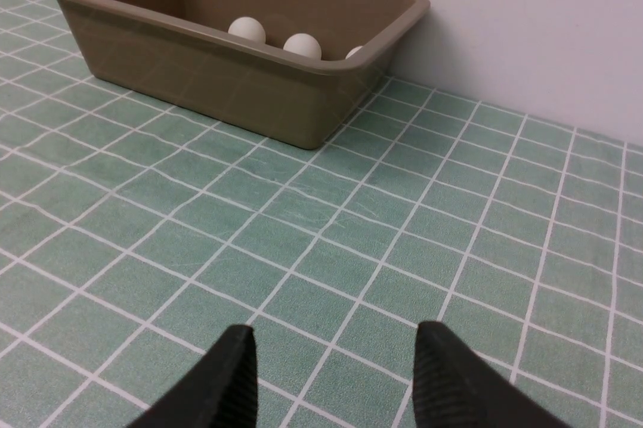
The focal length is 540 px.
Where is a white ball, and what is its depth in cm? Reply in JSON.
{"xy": [309, 45], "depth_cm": 54.8}
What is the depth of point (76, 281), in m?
0.32
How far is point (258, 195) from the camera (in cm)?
40.4
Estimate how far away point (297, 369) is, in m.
0.29
